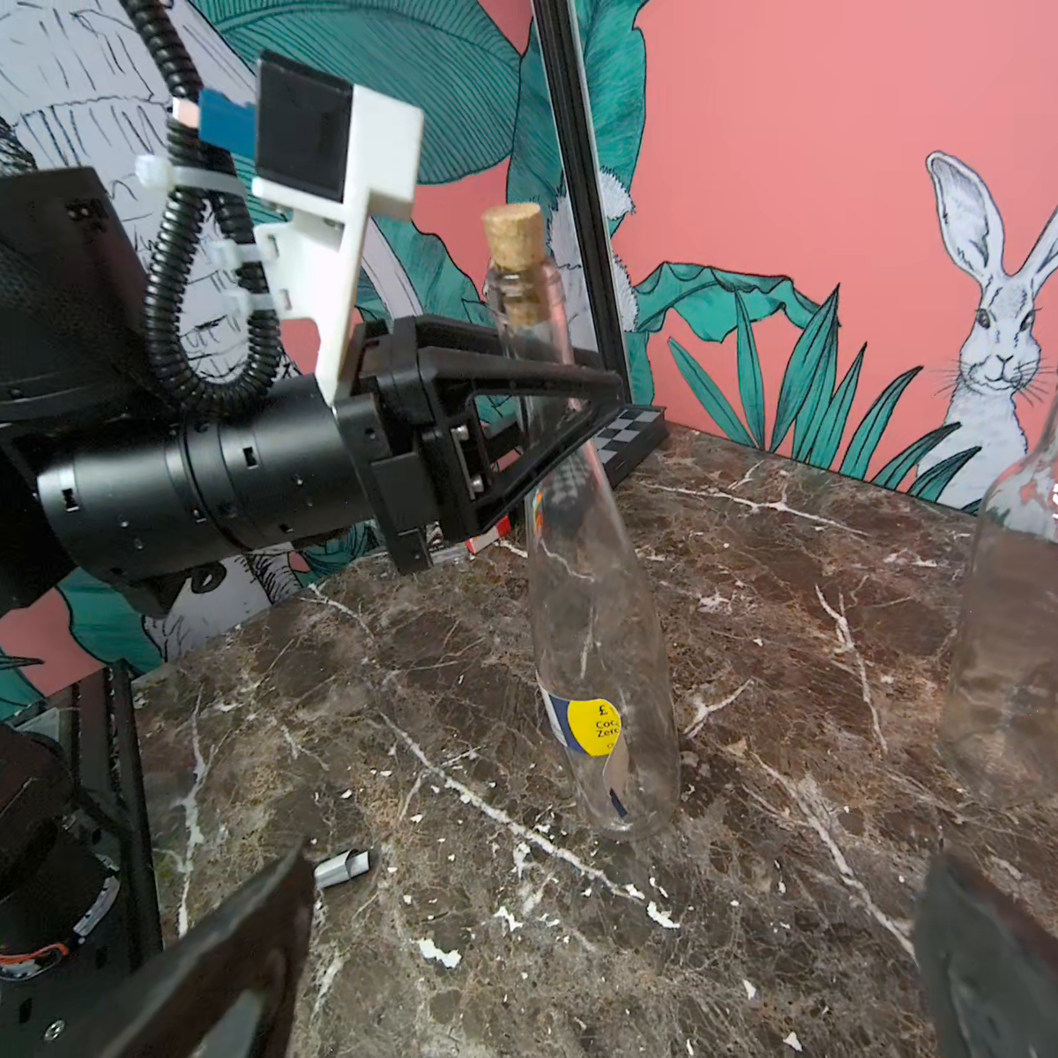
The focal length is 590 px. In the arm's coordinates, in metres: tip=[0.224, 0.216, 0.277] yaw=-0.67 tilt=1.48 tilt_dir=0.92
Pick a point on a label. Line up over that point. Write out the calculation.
Label: pixel (585, 721)
Going straight down, the gripper lands: below the picture
Error right in the picture: about -0.039 m
Error up in the picture: about 0.162 m
Picture right, in the arm's axes = (cos(yaw), sin(yaw)) = (cos(-0.67), sin(-0.67)) = (0.784, -0.621)
Picture up, in the arm's axes = (-sin(yaw), cos(yaw)) = (0.621, 0.784)
Move = error right * picture right + error up * picture up = -0.039 * (0.784, -0.621) + 0.162 * (0.621, 0.784) = (0.070, 0.151) m
New position = tip + move = (0.224, 0.216) + (0.070, 0.151) = (0.294, 0.367) m
Length of the move = sqrt(0.070^2 + 0.151^2) = 0.166 m
Lined up before the move (within 0.02 m)? 0.166 >= 0.02, so no
